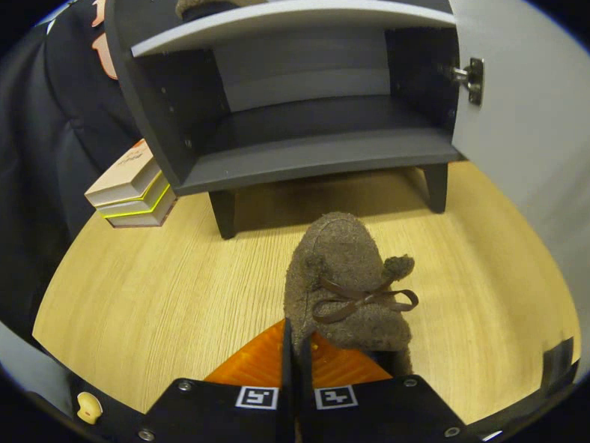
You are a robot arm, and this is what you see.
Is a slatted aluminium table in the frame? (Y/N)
N.
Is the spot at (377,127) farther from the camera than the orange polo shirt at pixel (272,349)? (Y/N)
Not in the image.
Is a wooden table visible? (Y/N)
Y.
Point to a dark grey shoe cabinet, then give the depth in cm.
(317,160), 24.0cm
